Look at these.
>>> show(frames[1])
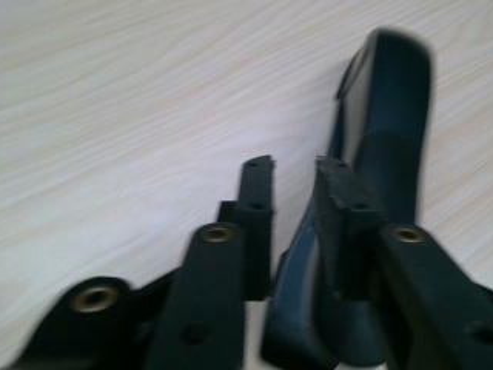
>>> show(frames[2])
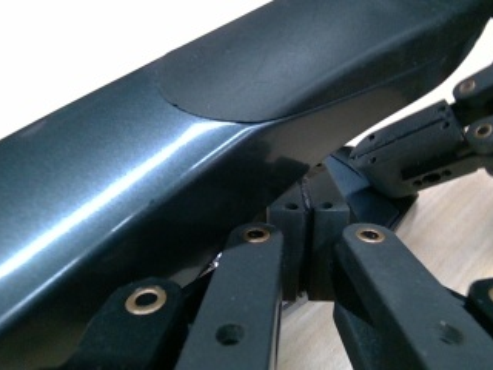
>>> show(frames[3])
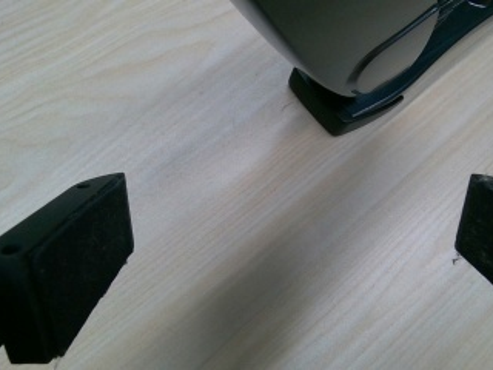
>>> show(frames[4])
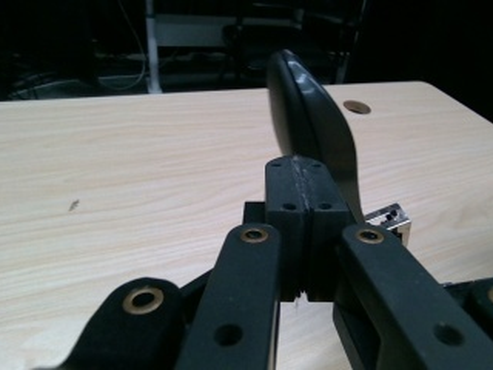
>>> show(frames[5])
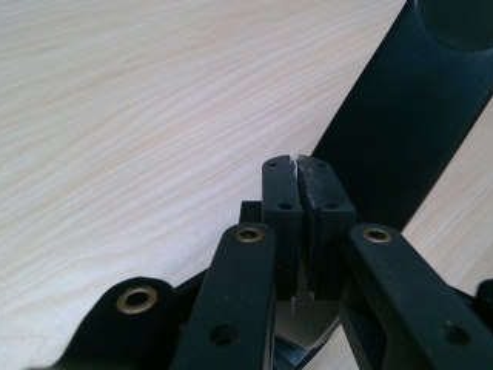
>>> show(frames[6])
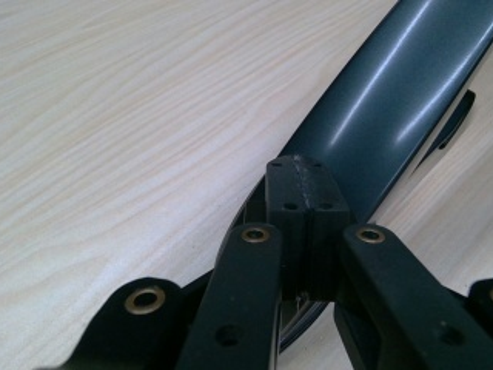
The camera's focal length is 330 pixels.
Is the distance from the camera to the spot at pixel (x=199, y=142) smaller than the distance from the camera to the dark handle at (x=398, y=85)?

Nope

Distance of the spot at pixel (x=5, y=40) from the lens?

0.275 m

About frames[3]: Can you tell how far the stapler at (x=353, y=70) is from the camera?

0.108 m

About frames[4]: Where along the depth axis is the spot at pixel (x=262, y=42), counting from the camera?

1.296 m

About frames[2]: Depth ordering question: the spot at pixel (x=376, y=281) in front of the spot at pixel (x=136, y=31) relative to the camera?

Yep

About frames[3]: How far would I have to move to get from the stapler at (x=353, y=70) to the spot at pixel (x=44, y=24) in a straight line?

0.181 m

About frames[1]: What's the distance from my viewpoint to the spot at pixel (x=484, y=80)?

0.275 m

